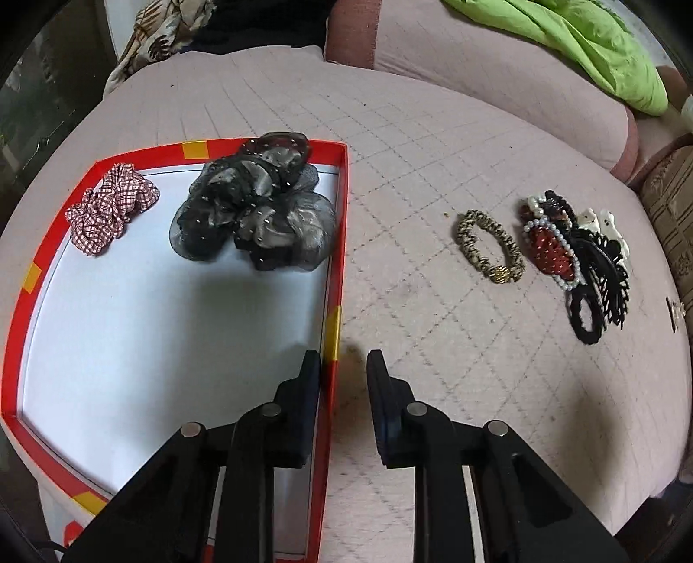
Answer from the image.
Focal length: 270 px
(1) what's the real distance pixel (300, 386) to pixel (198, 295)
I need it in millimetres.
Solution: approx 91 millimetres
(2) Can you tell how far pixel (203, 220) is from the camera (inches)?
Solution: Estimated at 4.9 inches.
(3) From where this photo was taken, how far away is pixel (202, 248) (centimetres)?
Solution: Roughly 13.7 centimetres from the viewpoint.
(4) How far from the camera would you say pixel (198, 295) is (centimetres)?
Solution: The camera is 13.9 centimetres from pixel (198, 295).
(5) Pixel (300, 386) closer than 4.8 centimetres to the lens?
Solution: No.
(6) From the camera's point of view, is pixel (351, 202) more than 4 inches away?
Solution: Yes.
